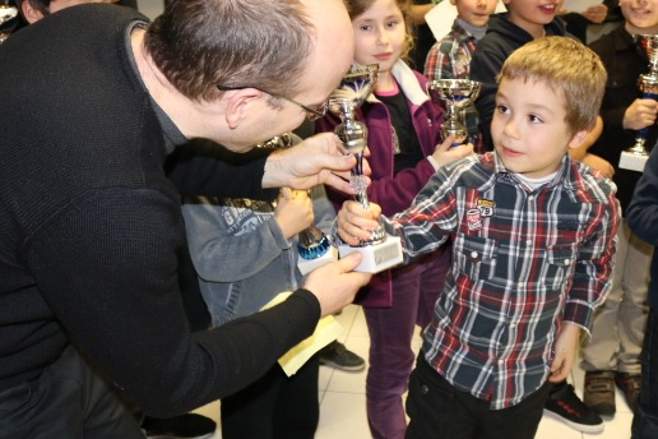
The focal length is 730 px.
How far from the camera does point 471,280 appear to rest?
1.69 m

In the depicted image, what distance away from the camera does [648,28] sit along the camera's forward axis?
2481mm

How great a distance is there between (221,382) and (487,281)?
740mm

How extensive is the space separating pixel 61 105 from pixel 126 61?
0.13 meters

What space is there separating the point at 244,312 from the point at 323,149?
1.44 ft

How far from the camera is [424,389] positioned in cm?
173

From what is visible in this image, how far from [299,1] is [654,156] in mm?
1287

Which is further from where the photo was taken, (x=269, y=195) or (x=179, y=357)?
(x=269, y=195)

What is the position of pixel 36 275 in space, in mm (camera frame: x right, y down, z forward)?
(-406, 77, 1000)

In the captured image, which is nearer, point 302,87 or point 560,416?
point 302,87

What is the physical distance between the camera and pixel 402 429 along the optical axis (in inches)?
89.0

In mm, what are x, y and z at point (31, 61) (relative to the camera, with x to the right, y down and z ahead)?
(-444, -235, 1064)

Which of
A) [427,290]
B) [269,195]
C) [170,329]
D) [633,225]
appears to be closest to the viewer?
[170,329]

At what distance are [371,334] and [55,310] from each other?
1.29 metres

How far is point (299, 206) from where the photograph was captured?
5.36ft

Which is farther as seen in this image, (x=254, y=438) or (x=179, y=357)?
(x=254, y=438)

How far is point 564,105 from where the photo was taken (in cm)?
165

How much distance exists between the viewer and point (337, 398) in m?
2.75

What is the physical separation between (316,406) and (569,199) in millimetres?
776

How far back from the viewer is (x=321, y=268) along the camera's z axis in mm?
1438

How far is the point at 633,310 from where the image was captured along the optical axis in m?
2.65

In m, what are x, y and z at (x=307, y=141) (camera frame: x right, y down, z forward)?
(-0.05, -0.17, 1.58)

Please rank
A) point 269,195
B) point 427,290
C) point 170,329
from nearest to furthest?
point 170,329, point 269,195, point 427,290
